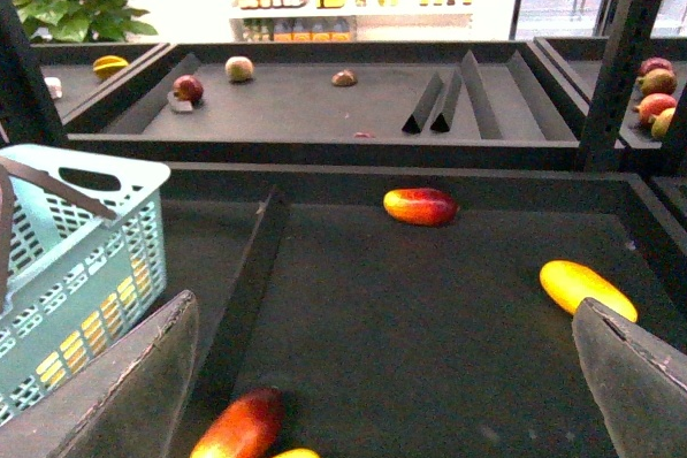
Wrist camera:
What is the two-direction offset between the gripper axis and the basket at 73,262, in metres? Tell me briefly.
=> It's 0.275 m left and 0.197 m down.
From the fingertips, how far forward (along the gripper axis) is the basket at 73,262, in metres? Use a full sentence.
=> The basket at 73,262 lies ahead of the gripper tips, along the gripper axis, by 0.278 m.
